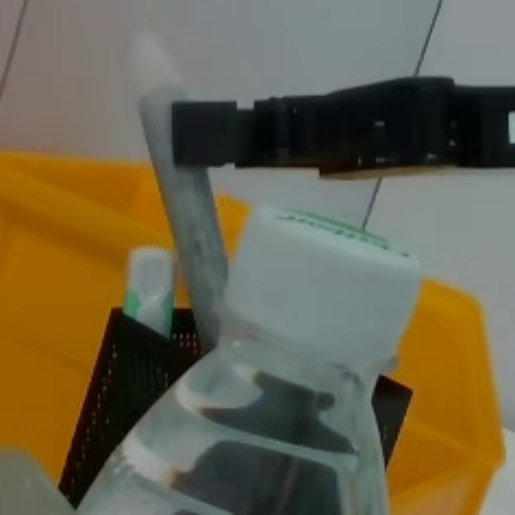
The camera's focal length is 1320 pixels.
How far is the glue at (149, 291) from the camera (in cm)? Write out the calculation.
Physical span ≈ 2.4 cm
Edges: (146, 325), (153, 247)
Span in pixels = √((153 − 146)² + (325 − 247)²) = 78 px
Depth = focal length × physical span ÷ span in pixels = 1320 × 2.4 ÷ 78 = 40.6 cm
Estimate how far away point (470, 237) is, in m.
0.909
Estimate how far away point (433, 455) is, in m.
0.564
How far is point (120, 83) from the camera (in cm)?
63.2
